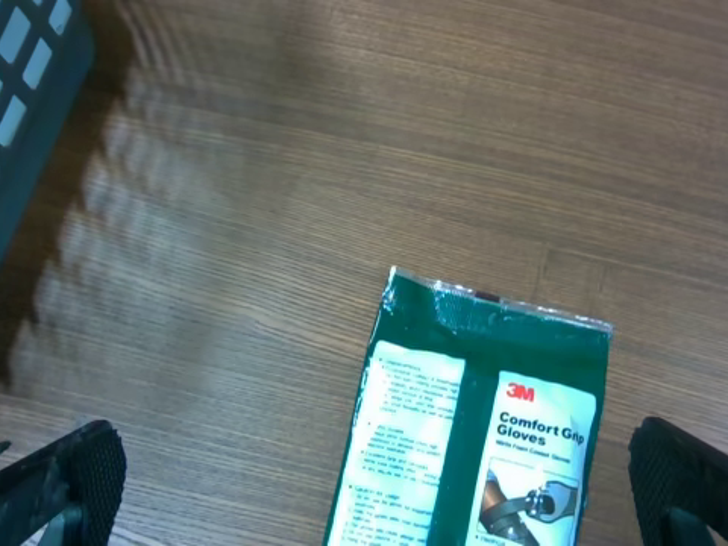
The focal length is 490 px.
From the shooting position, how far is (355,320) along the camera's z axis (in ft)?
0.961

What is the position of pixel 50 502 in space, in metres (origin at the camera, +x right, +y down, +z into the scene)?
(-0.049, 0.036, 0.077)

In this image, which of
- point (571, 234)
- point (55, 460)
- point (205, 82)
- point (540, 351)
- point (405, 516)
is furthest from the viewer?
point (205, 82)

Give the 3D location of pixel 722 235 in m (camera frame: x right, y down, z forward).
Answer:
(0.231, -0.024, 0.307)

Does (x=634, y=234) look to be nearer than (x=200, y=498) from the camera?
No

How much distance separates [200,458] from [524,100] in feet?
0.988

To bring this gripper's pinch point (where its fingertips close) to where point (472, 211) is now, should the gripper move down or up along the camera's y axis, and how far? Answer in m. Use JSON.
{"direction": "up", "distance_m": 0.073}

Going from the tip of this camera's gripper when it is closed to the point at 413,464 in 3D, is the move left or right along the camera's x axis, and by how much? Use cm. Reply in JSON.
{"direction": "right", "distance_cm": 2.4}

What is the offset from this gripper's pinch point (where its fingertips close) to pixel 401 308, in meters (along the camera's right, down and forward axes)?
(0.020, -0.013, 0.194)

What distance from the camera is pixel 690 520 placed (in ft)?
0.242

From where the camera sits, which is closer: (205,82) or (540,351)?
(540,351)

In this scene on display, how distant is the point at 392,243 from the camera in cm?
30.5

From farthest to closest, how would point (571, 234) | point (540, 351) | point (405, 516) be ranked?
1. point (571, 234)
2. point (540, 351)
3. point (405, 516)

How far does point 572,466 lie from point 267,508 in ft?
0.546

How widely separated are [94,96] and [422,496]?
0.321 metres

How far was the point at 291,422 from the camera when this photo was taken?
27.9 cm

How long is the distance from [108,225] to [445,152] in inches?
8.50

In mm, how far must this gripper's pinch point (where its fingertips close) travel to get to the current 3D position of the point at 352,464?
180

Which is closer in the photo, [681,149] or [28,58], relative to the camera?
[28,58]

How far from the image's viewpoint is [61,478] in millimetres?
79

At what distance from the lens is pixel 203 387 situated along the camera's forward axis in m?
0.284

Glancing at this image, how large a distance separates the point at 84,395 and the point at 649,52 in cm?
43.0

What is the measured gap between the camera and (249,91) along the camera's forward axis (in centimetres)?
33.0

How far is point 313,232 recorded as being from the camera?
306mm

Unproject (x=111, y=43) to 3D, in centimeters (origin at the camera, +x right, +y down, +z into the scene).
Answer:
(-17.1, -15.6, 33.8)

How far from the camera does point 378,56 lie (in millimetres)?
337
